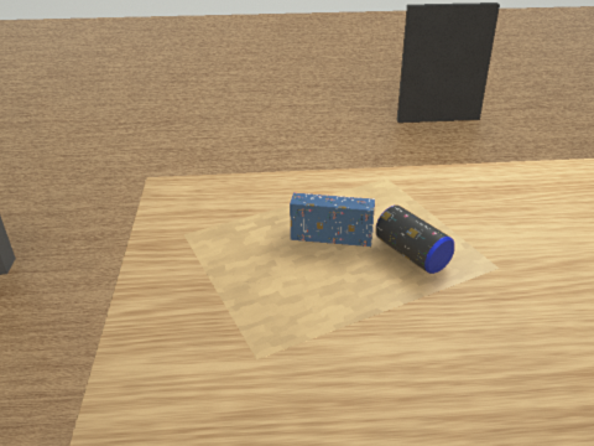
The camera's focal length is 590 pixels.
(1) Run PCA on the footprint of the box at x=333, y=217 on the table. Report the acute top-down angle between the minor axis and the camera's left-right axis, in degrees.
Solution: 80 deg
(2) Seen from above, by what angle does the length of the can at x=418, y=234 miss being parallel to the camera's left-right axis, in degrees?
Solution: 54 deg
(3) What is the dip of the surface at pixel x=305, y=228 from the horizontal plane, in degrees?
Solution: 90 deg
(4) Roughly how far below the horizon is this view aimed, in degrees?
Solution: 34 deg
